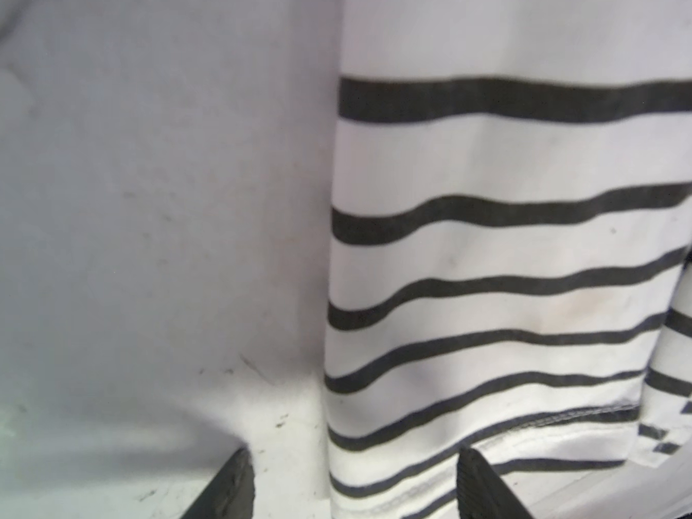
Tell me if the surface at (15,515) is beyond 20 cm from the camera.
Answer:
nope
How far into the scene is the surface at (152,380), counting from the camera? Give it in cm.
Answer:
7.5 cm
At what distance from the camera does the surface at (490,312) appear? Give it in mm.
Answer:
78 mm
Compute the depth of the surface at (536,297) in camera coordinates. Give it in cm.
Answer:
7.7 cm
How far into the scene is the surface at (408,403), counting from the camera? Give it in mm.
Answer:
85 mm
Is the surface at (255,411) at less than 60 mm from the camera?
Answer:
nope
